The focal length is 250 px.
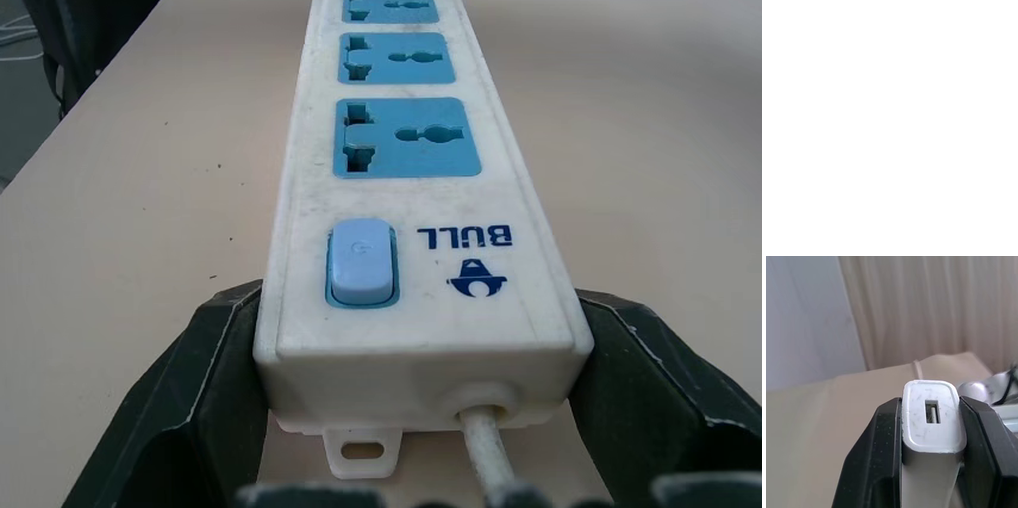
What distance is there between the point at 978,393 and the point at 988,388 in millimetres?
29

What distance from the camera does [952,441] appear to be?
0.264ft

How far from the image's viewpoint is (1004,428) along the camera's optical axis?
0.230 ft

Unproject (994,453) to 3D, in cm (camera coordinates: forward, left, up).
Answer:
(6.2, -2.6, -1.8)

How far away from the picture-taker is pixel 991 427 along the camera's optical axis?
70 millimetres

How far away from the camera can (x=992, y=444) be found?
64mm

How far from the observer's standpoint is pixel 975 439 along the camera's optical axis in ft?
0.238

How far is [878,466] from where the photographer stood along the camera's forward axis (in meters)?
0.062

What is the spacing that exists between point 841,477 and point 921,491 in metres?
0.041

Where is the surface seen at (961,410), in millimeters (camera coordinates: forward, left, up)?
(92, -26, -10)

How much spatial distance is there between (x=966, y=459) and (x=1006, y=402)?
29.8 centimetres

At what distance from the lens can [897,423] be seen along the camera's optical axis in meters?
0.076

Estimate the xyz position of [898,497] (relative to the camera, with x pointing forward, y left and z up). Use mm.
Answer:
(62, -2, -29)

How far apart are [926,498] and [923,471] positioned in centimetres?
1.9

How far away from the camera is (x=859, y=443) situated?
69 mm

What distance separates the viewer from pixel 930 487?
0.090 meters

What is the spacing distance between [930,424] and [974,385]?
28.0 centimetres
